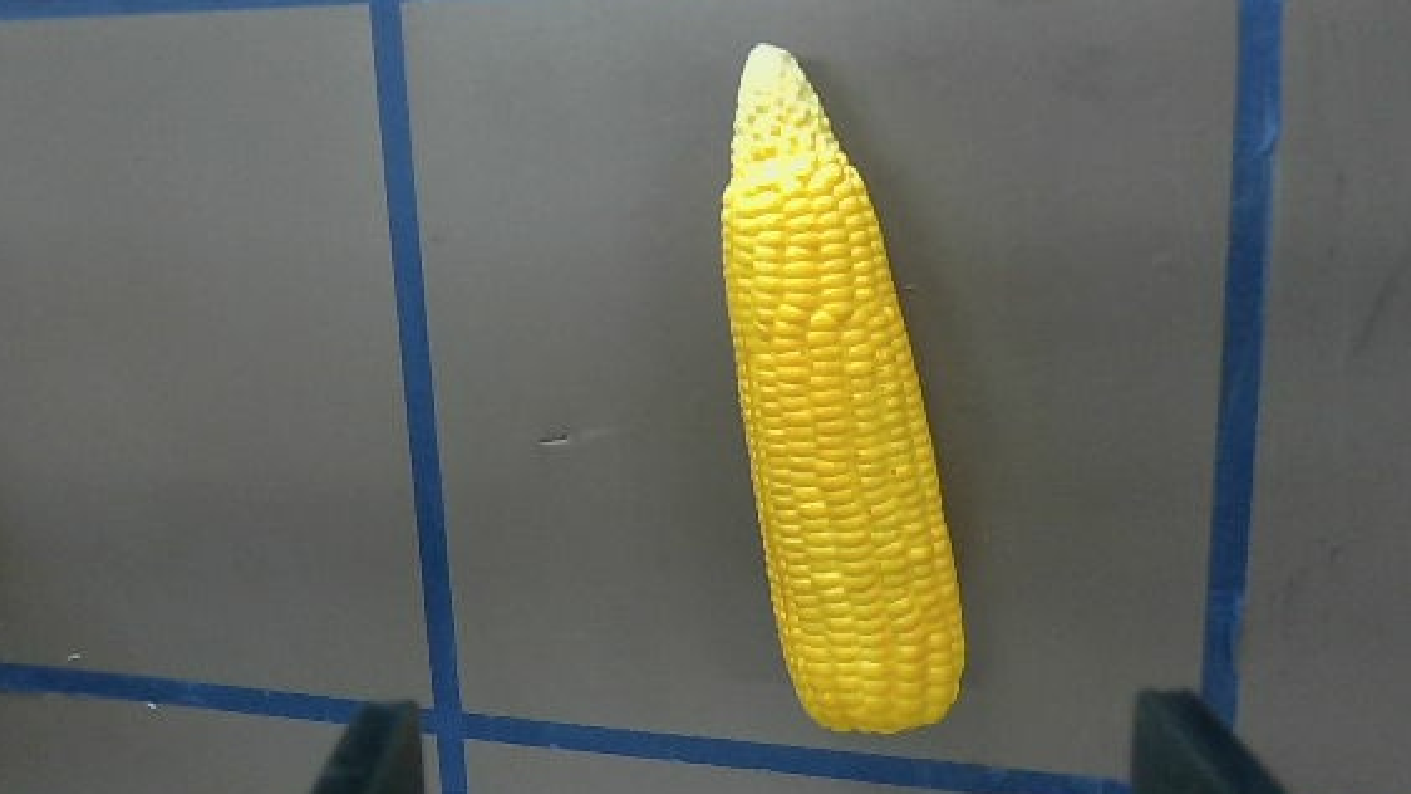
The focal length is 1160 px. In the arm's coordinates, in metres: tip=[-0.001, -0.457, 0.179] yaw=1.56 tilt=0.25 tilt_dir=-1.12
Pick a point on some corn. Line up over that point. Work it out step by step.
Corn: pixel (829, 390)
Spot straight below the gripper: (848, 421)
Gap right in the picture ≈ -0.005 m
Gap up in the picture ≈ 0.007 m
Picture right, in the arm's axes = (cos(yaw), sin(yaw)) = (cos(1.56), sin(1.56)) = (0.011, 1.000)
Picture up, in the arm's axes = (-sin(yaw), cos(yaw)) = (-1.000, 0.011)
Move = gap right · picture right + gap up · picture up = -0.005 · (0.011, 1.000) + 0.007 · (-1.000, 0.011) = (-0.007, -0.005) m
Target = tip + move = (-0.001, -0.457) + (-0.007, -0.005) = (-0.008, -0.462) m
Length of the move = √((-0.007)² + (-0.005)²) = 0.009 m
Already lined up (within 0.02 m)? 0.009 < 0.02, so yes
